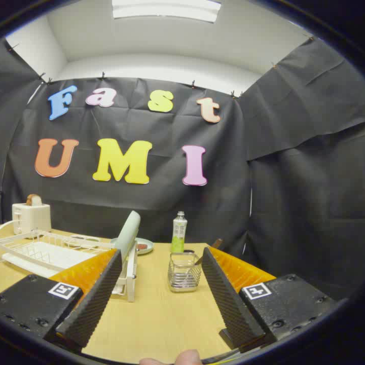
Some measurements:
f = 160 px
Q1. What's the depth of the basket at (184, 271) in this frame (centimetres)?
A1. 32.1 centimetres

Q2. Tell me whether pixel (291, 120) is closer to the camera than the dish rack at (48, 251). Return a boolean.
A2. False

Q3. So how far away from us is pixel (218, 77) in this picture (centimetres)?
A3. 144.3 centimetres

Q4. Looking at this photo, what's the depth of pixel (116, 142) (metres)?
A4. 0.974 metres

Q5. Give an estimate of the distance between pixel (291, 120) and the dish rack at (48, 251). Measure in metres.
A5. 1.346 metres

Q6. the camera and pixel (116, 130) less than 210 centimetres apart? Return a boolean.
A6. True

